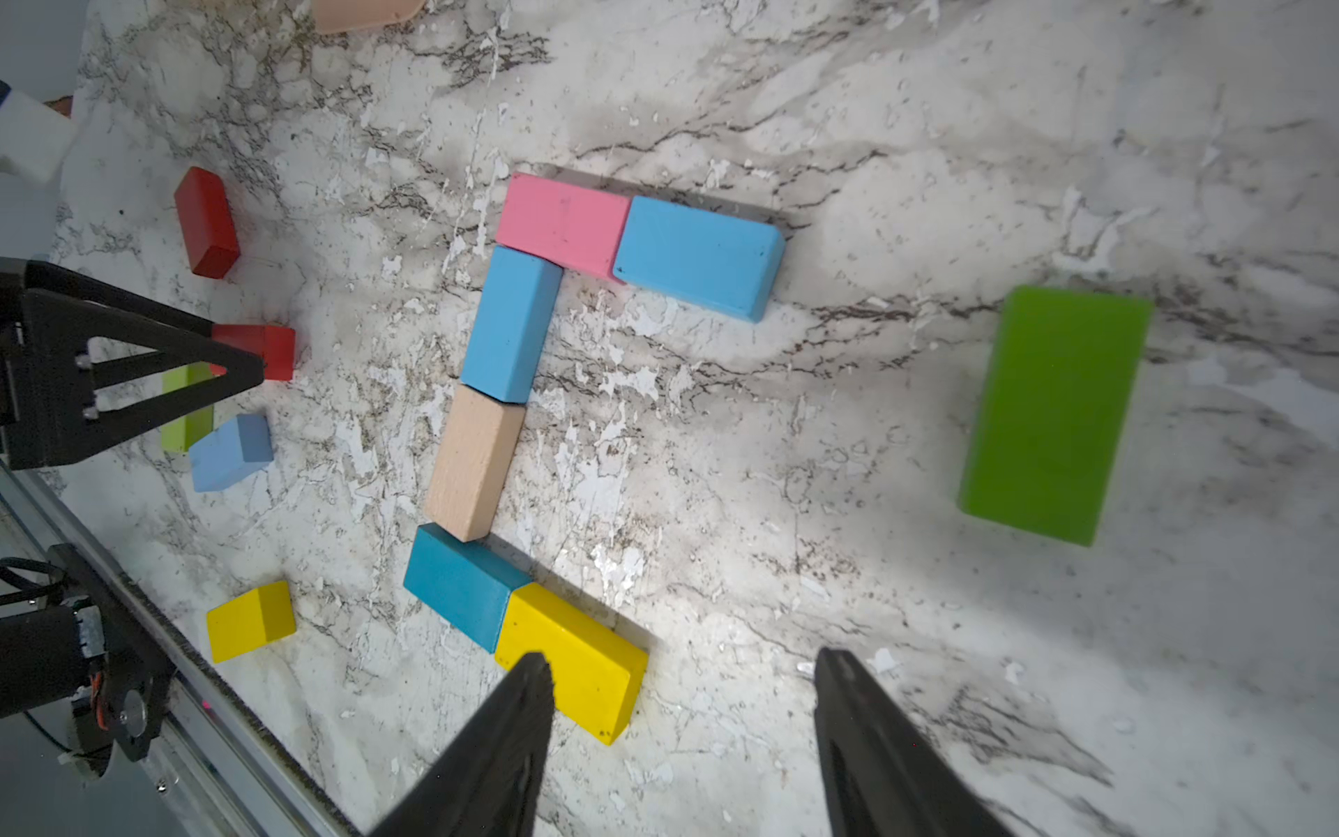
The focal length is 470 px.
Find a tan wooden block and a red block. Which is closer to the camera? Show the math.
Tan wooden block: pixel (481, 431), depth ≈ 20.1 cm
Red block: pixel (202, 201), depth ≈ 29.8 cm
Depths: 20.1 < 29.8
Answer: tan wooden block
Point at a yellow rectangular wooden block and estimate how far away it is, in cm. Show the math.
Pixel: (597, 664)
Opposite edges: (504, 620), (634, 703)
Span in the image = sqrt((634 - 504)^2 + (703 - 620)^2) = 154 px
Real span ≈ 6.1 cm
Depth = focal length * real span / span in the image = 470 * 6.1 / 154 = 18.6 cm
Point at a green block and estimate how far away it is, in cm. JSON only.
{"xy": [1071, 338], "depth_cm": 12.2}
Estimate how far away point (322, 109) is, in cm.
27.5
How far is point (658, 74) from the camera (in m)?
0.187
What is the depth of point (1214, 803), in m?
0.120
